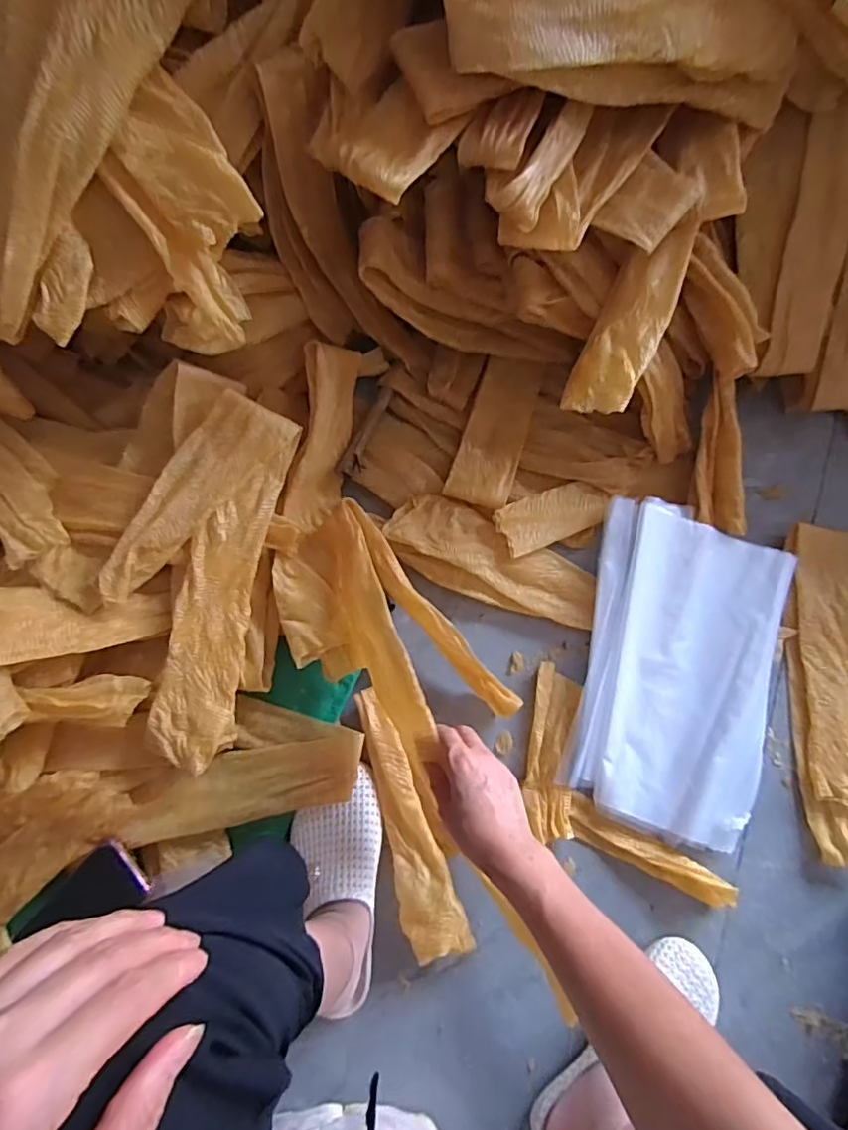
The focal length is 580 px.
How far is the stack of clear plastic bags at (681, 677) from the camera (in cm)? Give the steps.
Opposite edges: (704, 524), (650, 834)
Actual size ≈ 35.9 cm
Size in pixels = √((704 - 650)² + (834 - 524)²) = 315 px
Distance = focal length × actual size / size in pixels = 580 × 35.9 / 315 = 66.1 cm
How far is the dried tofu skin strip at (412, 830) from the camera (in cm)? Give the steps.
Opposite edges: (372, 688), (432, 962)
Actual size ≈ 30.1 cm
Size in pixels = √((432 - 372)² + (962 - 688)²) = 280 px
Distance = focal length × actual size / size in pixels = 580 × 30.1 / 280 = 62.4 cm
